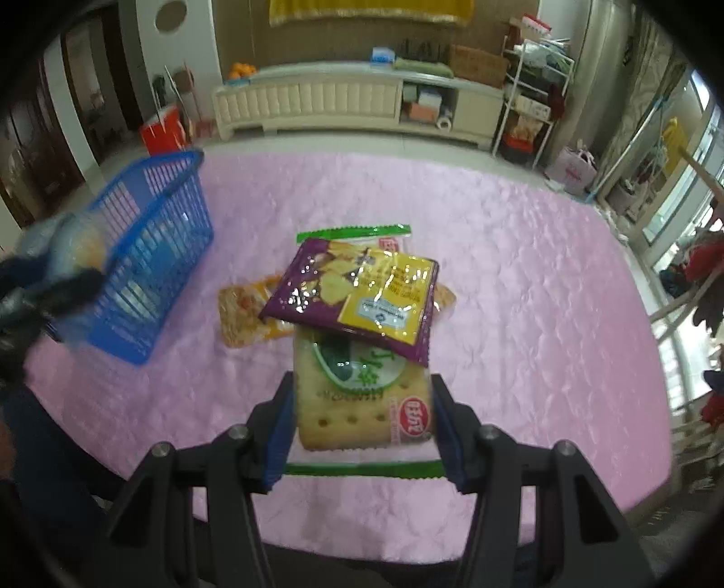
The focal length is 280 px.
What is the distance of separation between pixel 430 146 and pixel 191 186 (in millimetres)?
1407

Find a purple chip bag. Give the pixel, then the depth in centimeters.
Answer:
[357,289], 10.9 centimeters

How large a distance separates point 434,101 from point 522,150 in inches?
22.66

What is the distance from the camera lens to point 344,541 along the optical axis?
0.164 meters

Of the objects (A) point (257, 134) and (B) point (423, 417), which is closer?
(B) point (423, 417)

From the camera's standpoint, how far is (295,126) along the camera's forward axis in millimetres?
1319

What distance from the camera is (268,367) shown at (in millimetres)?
242

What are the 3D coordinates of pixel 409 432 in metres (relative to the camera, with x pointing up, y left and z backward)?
(-0.043, -0.016, -0.086)

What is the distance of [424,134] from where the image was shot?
1.368 metres

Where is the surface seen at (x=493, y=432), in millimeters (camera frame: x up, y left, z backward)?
(-38, -39, -70)

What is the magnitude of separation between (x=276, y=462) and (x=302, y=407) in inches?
0.99

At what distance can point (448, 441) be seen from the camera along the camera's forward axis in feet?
0.252

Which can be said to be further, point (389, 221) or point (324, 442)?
point (389, 221)

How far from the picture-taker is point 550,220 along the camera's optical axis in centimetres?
37.7

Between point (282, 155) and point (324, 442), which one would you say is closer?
point (324, 442)

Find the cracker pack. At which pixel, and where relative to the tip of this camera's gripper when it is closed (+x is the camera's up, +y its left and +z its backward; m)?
(362,398), offset (0.005, 0.001, 0.038)

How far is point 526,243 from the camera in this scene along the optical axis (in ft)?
1.121

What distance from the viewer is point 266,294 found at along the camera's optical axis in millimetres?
258

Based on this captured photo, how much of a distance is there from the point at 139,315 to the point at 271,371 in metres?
0.154
